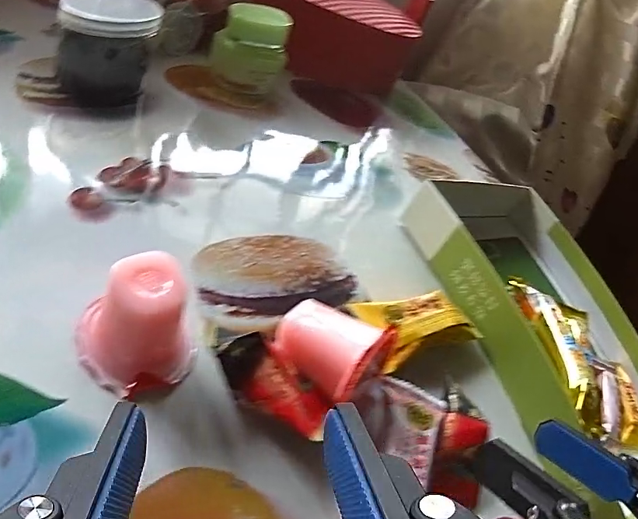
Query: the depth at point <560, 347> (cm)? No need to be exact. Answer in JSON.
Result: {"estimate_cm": 26}
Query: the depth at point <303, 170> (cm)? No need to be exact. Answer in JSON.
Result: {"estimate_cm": 31}
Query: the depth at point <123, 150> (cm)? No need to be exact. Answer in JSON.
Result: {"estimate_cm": 26}
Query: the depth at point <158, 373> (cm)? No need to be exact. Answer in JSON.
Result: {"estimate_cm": 17}
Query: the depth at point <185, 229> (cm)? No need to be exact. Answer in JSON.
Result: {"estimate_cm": 23}
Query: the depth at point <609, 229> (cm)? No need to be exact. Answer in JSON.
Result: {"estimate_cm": 92}
